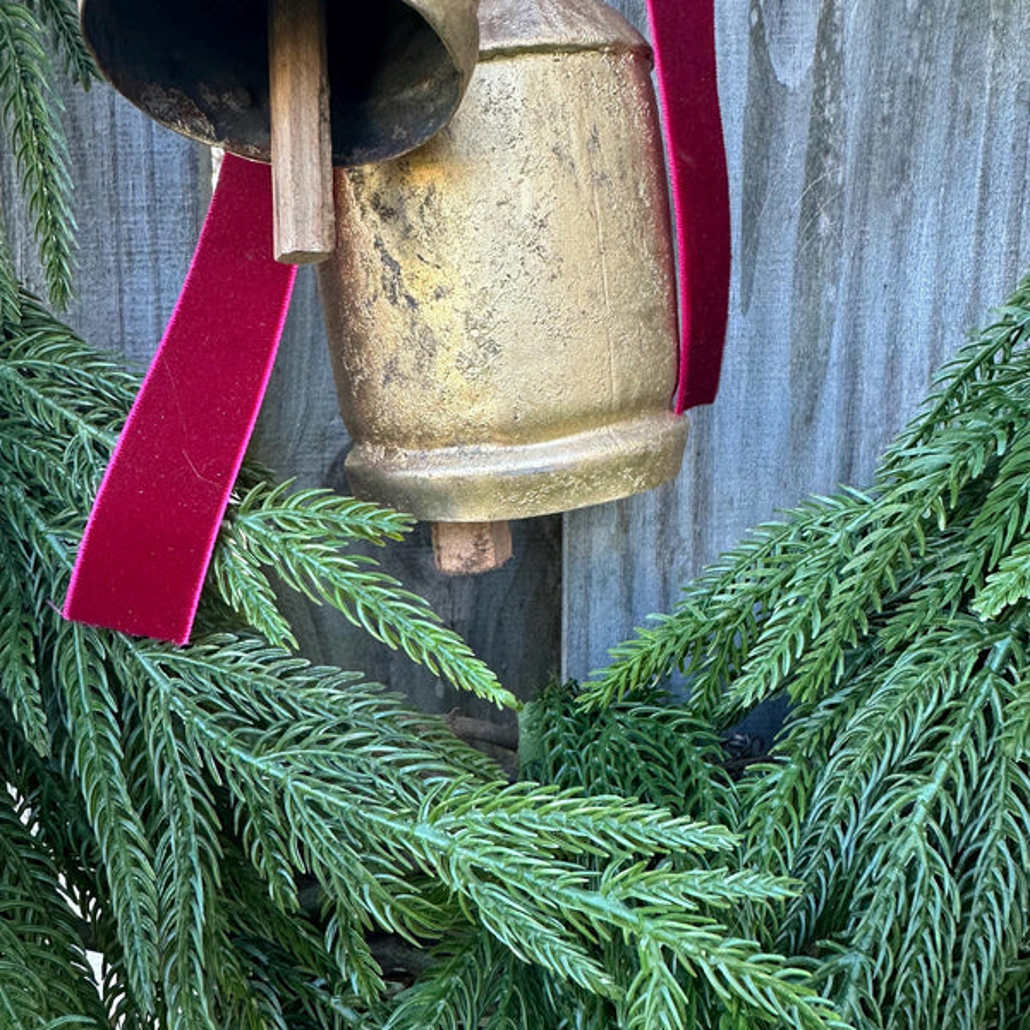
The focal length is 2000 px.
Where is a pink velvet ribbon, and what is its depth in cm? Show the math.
Location: (187, 423)
Edges: (122, 629), (266, 165)
Apparent size = sqrt((266 - 122)^2 + (629 - 165)^2) = 486 px
True size: about 10.2 cm
Depth = focal length * true size / apparent size = 2000 * 10.2 / 486 = 42.0 cm
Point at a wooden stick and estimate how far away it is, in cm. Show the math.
Location: (471, 546)
Edges: (433, 550), (510, 543)
Apparent size = sqrt((510 - 433)^2 + (550 - 543)^2) = 77 px
True size: about 1.7 cm
Depth = focal length * true size / apparent size = 2000 * 1.7 / 77 = 44.2 cm
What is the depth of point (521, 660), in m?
0.549
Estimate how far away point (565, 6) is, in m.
0.412
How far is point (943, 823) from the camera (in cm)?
40.1
